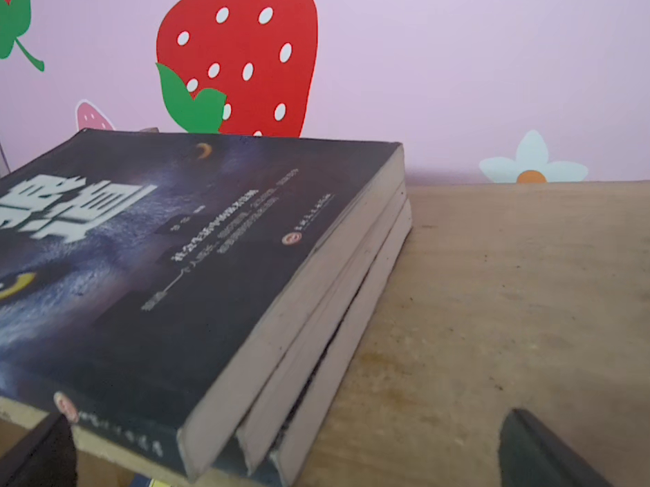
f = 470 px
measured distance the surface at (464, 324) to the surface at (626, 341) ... 46 mm
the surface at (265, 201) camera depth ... 171 mm
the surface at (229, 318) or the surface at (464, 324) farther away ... The surface at (464, 324)
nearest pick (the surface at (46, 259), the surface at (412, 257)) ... The surface at (46, 259)
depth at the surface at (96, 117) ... 491 mm
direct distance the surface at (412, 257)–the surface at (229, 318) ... 110 mm
